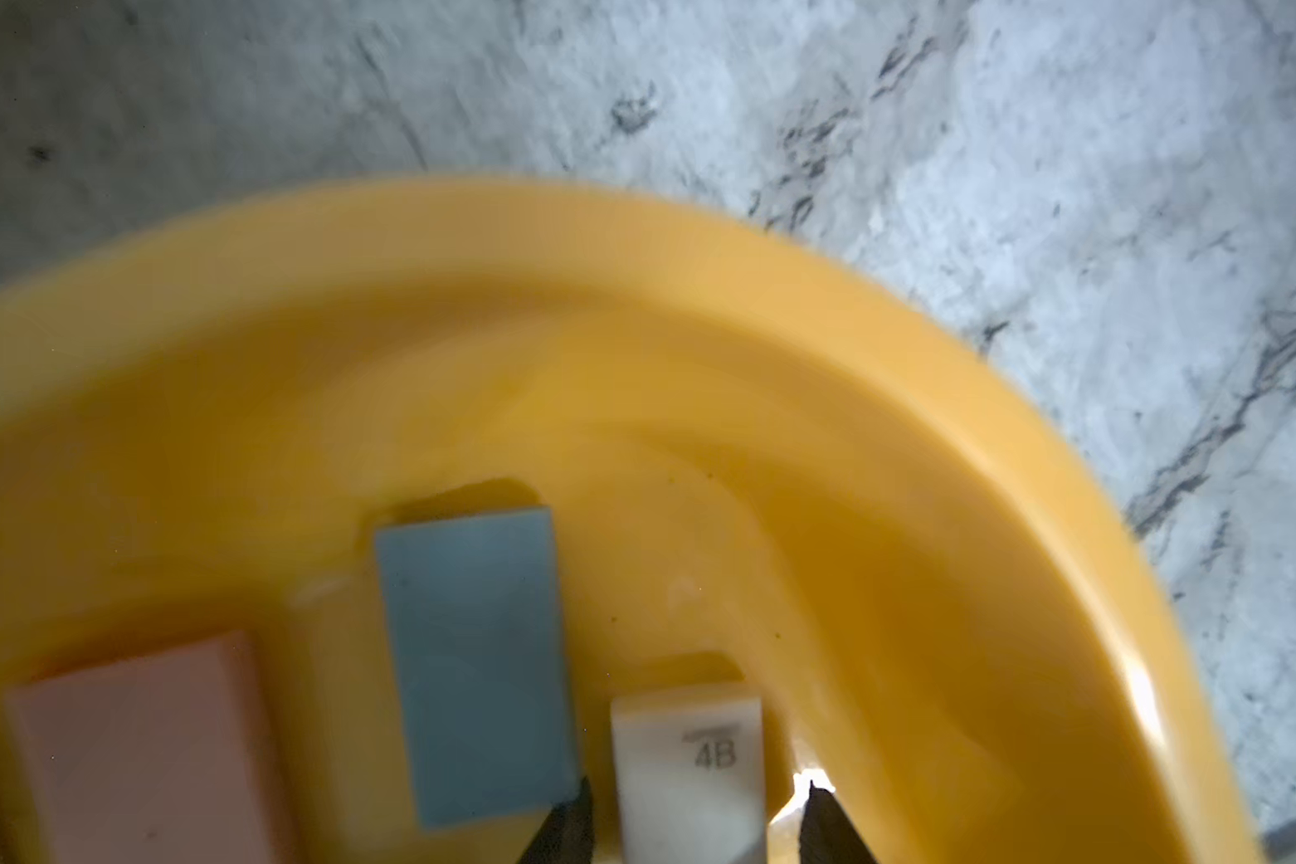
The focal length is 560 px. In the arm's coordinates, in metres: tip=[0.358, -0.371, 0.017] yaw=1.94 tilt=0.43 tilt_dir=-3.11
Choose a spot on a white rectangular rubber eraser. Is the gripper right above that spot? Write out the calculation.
White rectangular rubber eraser: pixel (692, 846)
Spot straight below the gripper: (686, 815)
Gap right in the image ≈ 0.000 m
Gap up in the image ≈ 0.004 m
Image right, in the arm's axes = (cos(yaw), sin(yaw)) = (cos(1.94), sin(1.94)) = (-0.361, 0.933)
Image up, in the arm's axes = (-sin(yaw), cos(yaw)) = (-0.933, -0.361)
Move = gap right * image right + gap up * image up = 0.000 * (-0.361, 0.933) + 0.004 * (-0.933, -0.361) = (-0.004, -0.001) m
New position = tip + move = (0.358, -0.371) + (-0.004, -0.001) = (0.354, -0.372) m
Distance to move = sqrt((-0.004)^2 + (-0.001)^2) = 0.004 m
Lined up (within 0.02 m)? 0.004 < 0.02, so yes
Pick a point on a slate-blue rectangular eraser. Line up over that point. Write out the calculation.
Slate-blue rectangular eraser: pixel (473, 665)
Spot straight below the gripper: (686, 815)
Gap right in the image ≈ -0.031 m
Gap up in the image ≈ 0.030 m
Image right, in the arm's axes = (cos(yaw), sin(yaw)) = (cos(1.94), sin(1.94)) = (-0.361, 0.933)
Image up, in the arm's axes = (-sin(yaw), cos(yaw)) = (-0.933, -0.361)
Move = gap right * image right + gap up * image up = -0.031 * (-0.361, 0.933) + 0.030 * (-0.933, -0.361) = (-0.017, -0.040) m
New position = tip + move = (0.358, -0.371) + (-0.017, -0.040) = (0.341, -0.411) m
Distance to move = sqrt((-0.017)^2 + (-0.040)^2) = 0.043 m
Lined up before moving (within 0.02 m)? 0.043 >= 0.02, so no
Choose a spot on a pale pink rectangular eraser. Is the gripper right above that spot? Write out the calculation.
Pale pink rectangular eraser: pixel (148, 812)
Spot straight below the gripper: (686, 815)
Gap right in the image ≈ -0.073 m
Gap up in the image ≈ 0.014 m
Image right, in the arm's axes = (cos(yaw), sin(yaw)) = (cos(1.94), sin(1.94)) = (-0.361, 0.933)
Image up, in the arm's axes = (-sin(yaw), cos(yaw)) = (-0.933, -0.361)
Move = gap right * image right + gap up * image up = -0.073 * (-0.361, 0.933) + 0.014 * (-0.933, -0.361) = (0.013, -0.073) m
New position = tip + move = (0.358, -0.371) + (0.013, -0.073) = (0.371, -0.444) m
Distance to move = sqrt(0.013^2 + (-0.073)^2) = 0.074 m
Lined up (within 0.02 m)? 0.074 >= 0.02, so no
